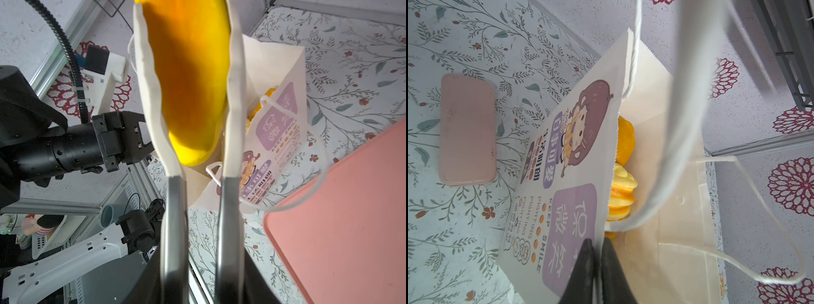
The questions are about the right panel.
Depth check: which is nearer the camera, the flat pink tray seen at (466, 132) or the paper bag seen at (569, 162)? The paper bag, by the look of it.
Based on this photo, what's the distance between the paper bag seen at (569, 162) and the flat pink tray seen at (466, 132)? Straight line: 21.4cm.
